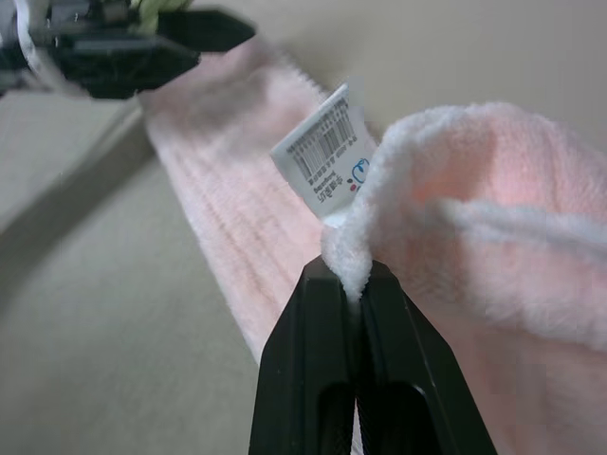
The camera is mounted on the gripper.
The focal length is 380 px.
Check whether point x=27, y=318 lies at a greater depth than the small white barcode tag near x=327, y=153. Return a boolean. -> True
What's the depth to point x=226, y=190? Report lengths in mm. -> 220
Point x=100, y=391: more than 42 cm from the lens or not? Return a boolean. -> False
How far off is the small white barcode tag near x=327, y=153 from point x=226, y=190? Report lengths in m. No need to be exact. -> 0.12
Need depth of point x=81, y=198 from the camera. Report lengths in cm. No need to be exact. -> 28
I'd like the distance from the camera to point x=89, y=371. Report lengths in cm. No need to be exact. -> 21
